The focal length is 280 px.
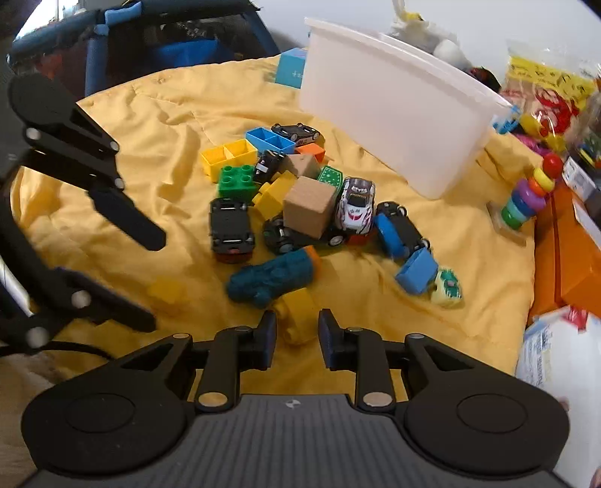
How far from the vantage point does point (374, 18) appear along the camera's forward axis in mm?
640

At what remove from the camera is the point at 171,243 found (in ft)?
0.624

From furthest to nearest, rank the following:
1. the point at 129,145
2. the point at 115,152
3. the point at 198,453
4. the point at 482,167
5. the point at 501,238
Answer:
the point at 482,167, the point at 501,238, the point at 129,145, the point at 115,152, the point at 198,453

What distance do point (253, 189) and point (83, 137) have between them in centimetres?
13.7

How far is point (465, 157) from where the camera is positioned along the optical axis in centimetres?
24.5

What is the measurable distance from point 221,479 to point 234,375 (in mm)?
35

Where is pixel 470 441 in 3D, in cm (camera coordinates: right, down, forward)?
(3.4, 3.7, 3.8)

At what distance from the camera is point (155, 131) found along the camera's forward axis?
0.870 feet

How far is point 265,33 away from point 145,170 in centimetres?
77.9

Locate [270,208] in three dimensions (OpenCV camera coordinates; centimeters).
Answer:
(-2.1, -3.4, 21.2)

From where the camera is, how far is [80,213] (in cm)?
18.3

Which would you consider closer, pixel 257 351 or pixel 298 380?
pixel 257 351

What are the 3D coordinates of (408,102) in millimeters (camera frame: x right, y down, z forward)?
(114, -156, 246)

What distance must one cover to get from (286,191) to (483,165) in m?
0.386

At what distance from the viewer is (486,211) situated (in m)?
0.316

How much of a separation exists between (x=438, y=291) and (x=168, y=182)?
0.247 m

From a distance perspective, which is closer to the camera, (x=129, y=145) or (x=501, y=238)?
(x=129, y=145)

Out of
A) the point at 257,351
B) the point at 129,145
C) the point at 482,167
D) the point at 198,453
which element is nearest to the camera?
the point at 198,453

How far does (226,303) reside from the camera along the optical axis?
172 mm

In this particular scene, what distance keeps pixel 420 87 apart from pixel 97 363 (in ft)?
1.143

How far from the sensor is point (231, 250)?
182 mm

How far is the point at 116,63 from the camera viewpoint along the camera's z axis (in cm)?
39.4

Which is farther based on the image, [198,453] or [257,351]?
[257,351]
